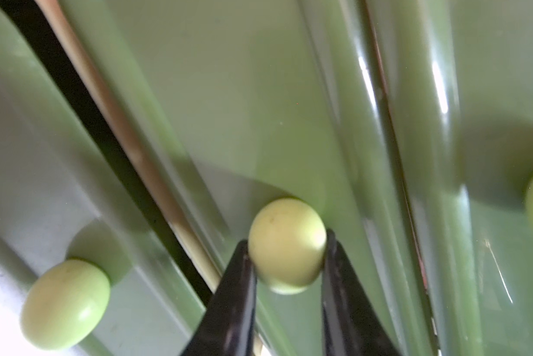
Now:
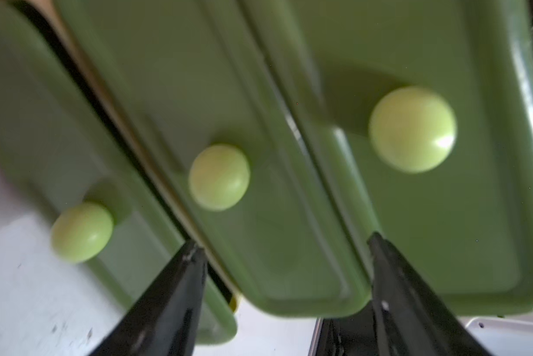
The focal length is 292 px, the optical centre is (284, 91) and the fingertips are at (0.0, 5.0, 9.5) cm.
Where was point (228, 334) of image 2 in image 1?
out of view
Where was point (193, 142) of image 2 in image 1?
[251, 197]
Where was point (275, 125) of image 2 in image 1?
[373, 184]
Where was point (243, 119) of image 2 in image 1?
[329, 172]
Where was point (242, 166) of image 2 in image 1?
[318, 231]
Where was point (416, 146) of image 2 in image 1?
out of view
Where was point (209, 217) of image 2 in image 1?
[263, 294]
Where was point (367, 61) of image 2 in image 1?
out of view
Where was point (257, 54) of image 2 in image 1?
[372, 90]
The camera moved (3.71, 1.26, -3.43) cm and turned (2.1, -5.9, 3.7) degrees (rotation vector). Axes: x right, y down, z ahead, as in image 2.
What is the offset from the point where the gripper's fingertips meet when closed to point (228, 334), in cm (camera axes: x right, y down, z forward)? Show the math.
Same point in image 1: out of view, so can't triangulate
Estimated depth: about 15.5 cm
Right of the camera: about -3.0 cm
Down from the camera: about 12.1 cm
From the fingertips = (right, down, depth) - fingertips = (-3.0, 12.1, 15.5) - (0.0, 5.0, 9.5) = (-3.0, 7.1, 6.0) cm
Between the fingers? no
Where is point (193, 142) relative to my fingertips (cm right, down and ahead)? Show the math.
Same point in image 1: (251, 197)
Lens distortion: small
With the camera's turn undone = (251, 197) rotated by (-2.1, 5.9, -3.7) degrees = (288, 210)
Shift in x = 288 - 193 = 95 px
Pixels from centre = 288 - 284 = 4 px
Depth = (focal length * move right - pixels from centre * move ahead) / shift = (292 * 3.71 - 4 * (-3.43)) / 95 = (1083.32 - (-13.72)) / 95 = 1097.04 / 95 = 11.5 cm
Right of the camera = (x - centre x) * depth / focal length = (193 - 284) * 11.5 / 292 = -3.6 cm
Down from the camera = (y - centre y) * depth / focal length = (142 - 91) * 11.5 / 292 = 2.0 cm
From the fingertips = (right, down, depth) - fingertips = (-3.6, 2.0, 11.5) - (0.0, 5.0, 9.5) = (-3.6, -3.0, 2.0) cm
Between the fingers? no
